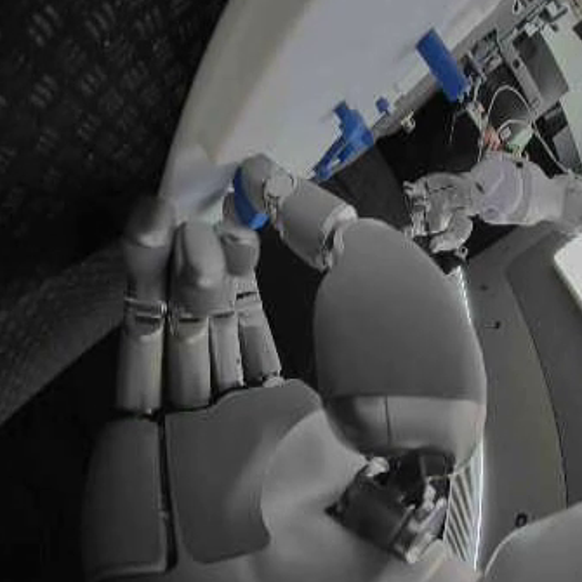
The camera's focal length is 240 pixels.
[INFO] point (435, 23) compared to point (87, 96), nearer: point (87, 96)
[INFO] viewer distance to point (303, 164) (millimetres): 197
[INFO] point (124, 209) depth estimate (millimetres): 79
